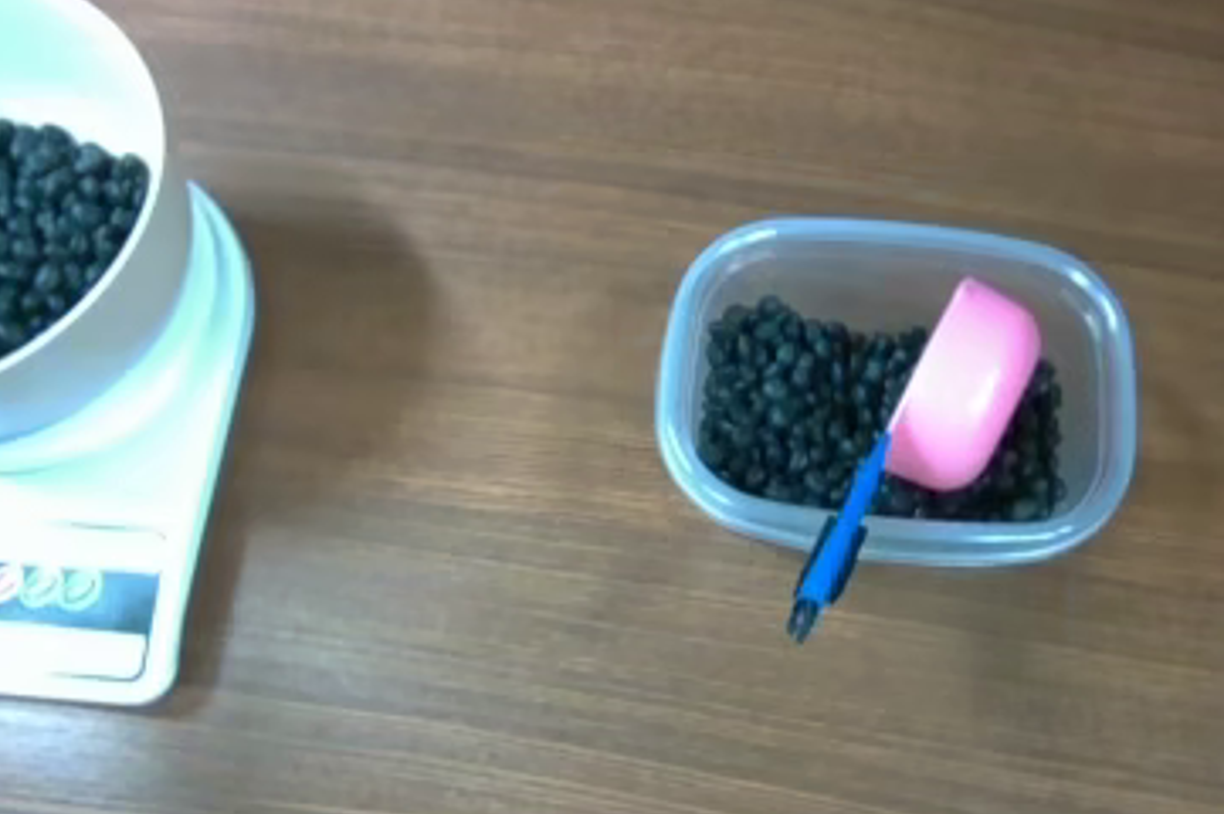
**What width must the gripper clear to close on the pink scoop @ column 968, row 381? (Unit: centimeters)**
roughly 3.7 cm

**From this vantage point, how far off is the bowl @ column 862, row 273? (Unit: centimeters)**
Close to 40.4 cm.

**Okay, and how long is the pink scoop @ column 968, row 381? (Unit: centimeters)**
Best guess, 6.9 cm.

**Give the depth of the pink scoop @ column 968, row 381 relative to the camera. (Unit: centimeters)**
I'd estimate 36.3 cm.

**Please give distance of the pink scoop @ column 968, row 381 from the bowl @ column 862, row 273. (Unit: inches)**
Approximately 2.7 in.

